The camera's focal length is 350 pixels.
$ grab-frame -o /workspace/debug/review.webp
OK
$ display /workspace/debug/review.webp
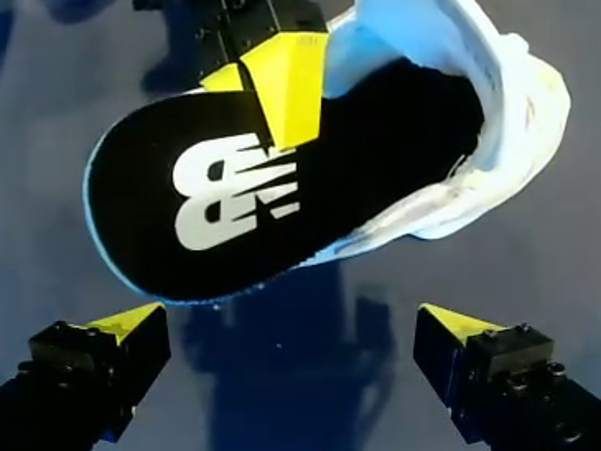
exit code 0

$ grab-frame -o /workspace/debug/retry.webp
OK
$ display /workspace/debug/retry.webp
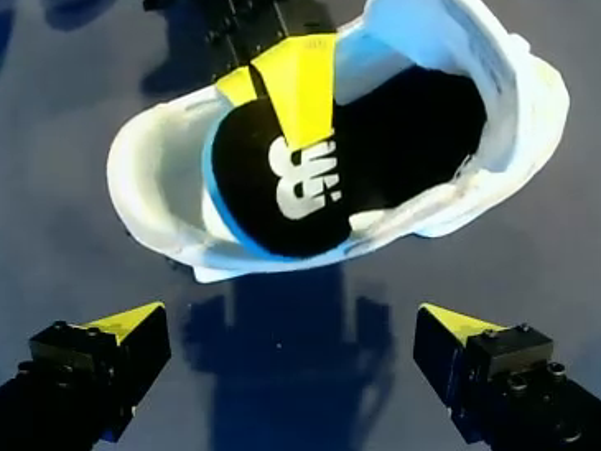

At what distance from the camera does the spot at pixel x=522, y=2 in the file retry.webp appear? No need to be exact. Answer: 24 cm
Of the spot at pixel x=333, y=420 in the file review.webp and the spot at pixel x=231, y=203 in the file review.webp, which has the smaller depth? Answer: the spot at pixel x=231, y=203 in the file review.webp
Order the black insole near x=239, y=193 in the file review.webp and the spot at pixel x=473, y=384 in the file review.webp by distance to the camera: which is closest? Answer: the spot at pixel x=473, y=384 in the file review.webp
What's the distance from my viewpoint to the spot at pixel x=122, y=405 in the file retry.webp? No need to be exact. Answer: 7 cm
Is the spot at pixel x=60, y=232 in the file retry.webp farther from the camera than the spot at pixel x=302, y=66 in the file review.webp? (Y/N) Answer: Y
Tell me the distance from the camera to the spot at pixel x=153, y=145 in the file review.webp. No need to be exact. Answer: 8 cm
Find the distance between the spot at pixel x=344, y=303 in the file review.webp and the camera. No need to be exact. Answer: 22 cm
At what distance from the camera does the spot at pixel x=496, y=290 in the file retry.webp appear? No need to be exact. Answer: 22 cm
